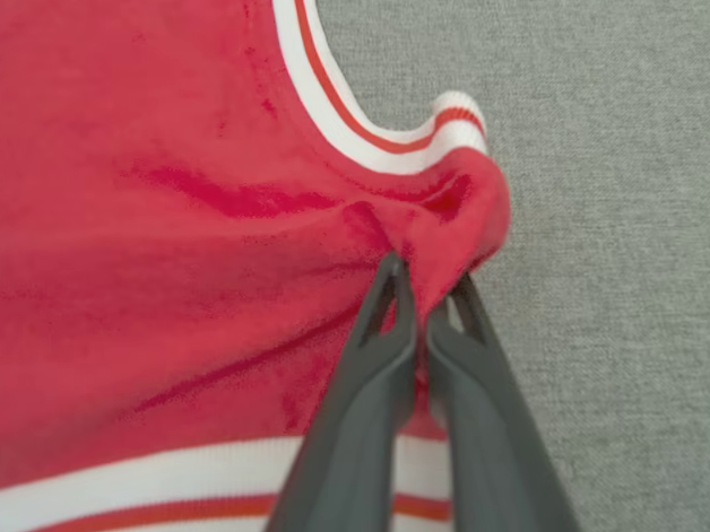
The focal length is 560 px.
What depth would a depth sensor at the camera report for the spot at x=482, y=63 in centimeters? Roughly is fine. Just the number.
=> 18
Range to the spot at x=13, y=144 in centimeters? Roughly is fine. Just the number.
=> 15
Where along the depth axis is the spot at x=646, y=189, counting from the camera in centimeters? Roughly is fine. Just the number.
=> 15
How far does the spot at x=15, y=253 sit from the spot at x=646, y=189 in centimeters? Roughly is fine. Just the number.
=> 16
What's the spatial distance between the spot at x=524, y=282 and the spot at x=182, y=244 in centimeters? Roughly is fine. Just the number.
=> 8
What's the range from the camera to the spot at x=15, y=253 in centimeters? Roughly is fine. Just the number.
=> 13
